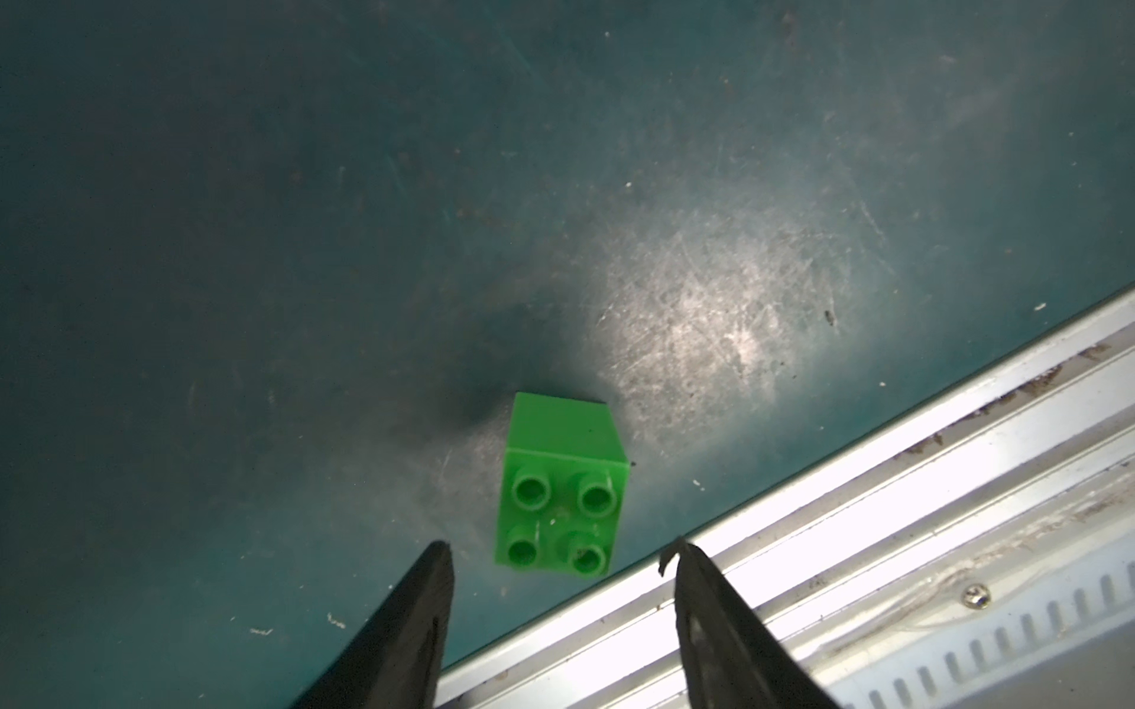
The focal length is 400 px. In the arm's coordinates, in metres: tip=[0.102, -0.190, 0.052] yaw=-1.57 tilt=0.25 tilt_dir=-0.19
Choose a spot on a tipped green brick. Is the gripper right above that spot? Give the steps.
Tipped green brick: at (562, 485)
Going straight down, the gripper lands at: (563, 567)
Error right in the picture ~ 0.001 m
Error up in the picture ~ 0.019 m
Picture right, in the arm's axes = (cos(yaw), sin(yaw)) = (cos(-1.57), sin(-1.57)) = (0.001, -1.000)
Picture up, in the arm's axes = (-sin(yaw), cos(yaw)) = (1.000, 0.001)
Move = error right * picture right + error up * picture up = 0.001 * (0.001, -1.000) + 0.019 * (1.000, 0.001) = (0.019, -0.001) m
Target = tip + move = (0.102, -0.190) + (0.019, -0.001) = (0.121, -0.191) m
Length of the move = sqrt(0.019**2 + (-0.001)**2) = 0.019 m
Lined up (within 0.02 m)? 0.019 < 0.02, so yes
